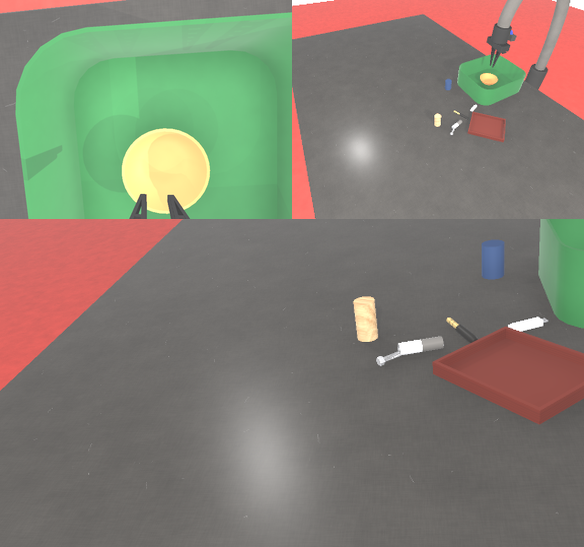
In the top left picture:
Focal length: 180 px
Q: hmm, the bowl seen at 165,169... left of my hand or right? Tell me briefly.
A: It's right for the bowl seen at 165,169.
